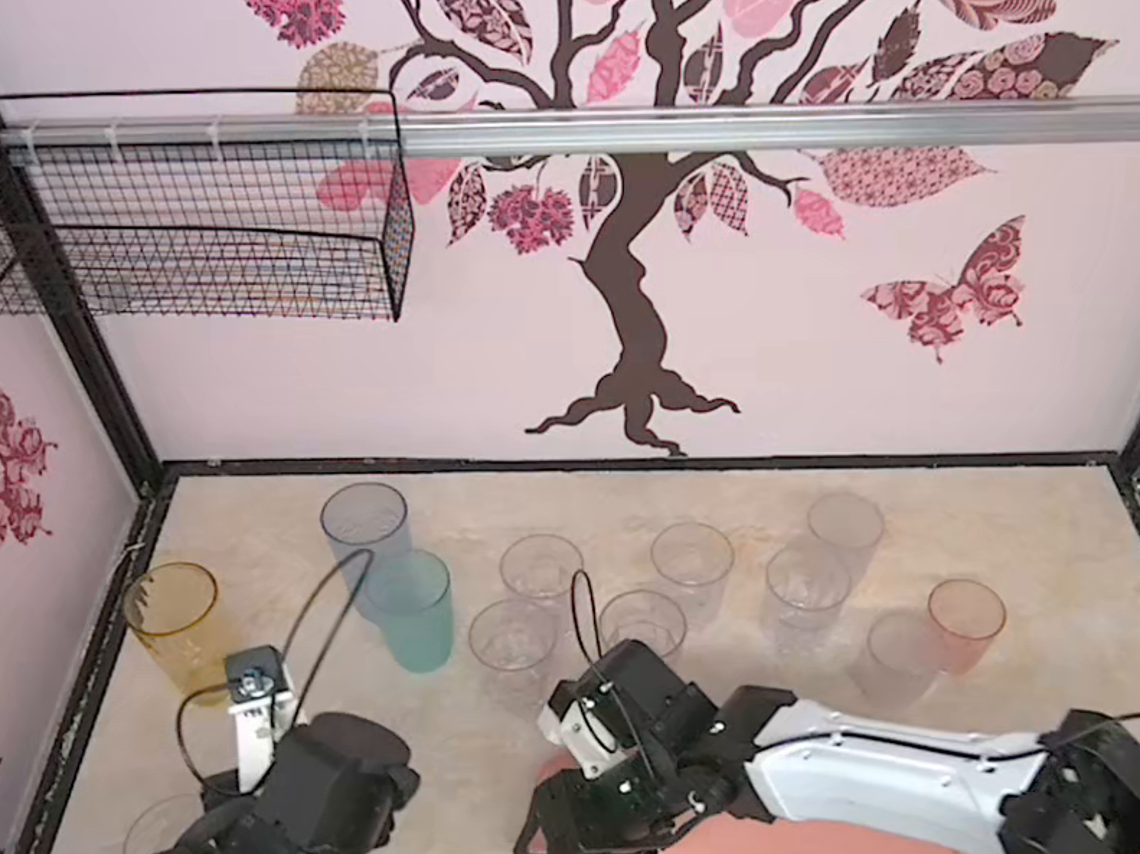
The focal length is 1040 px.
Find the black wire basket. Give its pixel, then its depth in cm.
(322, 231), 81.5 cm
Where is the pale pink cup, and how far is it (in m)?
(904, 645), 0.988 m
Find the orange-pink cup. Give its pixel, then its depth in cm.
(967, 615), 100.6 cm
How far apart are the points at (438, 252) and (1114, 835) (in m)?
0.819
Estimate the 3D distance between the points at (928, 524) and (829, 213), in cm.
37.4
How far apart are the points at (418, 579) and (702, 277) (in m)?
0.434
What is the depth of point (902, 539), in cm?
116.5
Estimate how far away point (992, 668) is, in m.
1.039
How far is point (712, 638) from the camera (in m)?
1.090
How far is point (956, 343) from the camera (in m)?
1.165
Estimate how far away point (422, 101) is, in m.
0.939
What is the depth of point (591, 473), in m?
1.226
